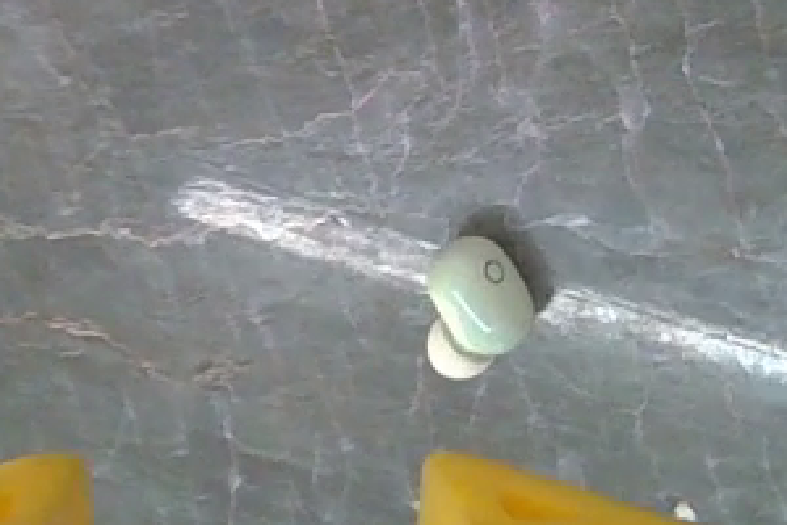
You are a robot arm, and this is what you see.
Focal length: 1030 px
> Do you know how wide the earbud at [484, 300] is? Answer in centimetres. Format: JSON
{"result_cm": 1.7}
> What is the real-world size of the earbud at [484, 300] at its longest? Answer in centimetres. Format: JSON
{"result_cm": 2.5}
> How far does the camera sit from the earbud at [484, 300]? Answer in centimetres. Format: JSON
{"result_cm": 17.7}
